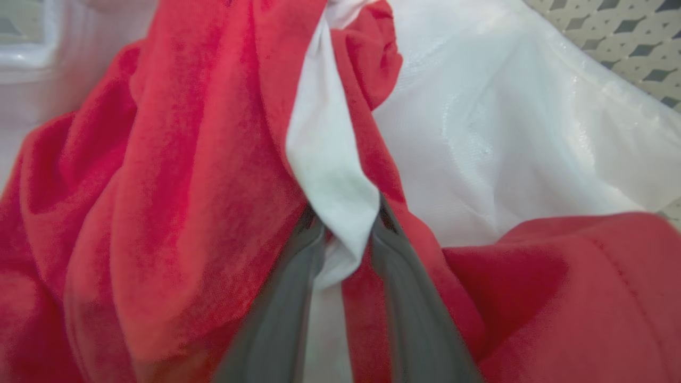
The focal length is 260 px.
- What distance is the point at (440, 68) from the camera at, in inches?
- 5.3 in
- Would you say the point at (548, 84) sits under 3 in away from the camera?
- No
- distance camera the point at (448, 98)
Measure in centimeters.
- 13.4 cm
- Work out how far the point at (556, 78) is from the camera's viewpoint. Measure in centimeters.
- 12.4 cm
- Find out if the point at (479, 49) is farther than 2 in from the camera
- Yes
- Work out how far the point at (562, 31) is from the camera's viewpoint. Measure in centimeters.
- 12.0 cm
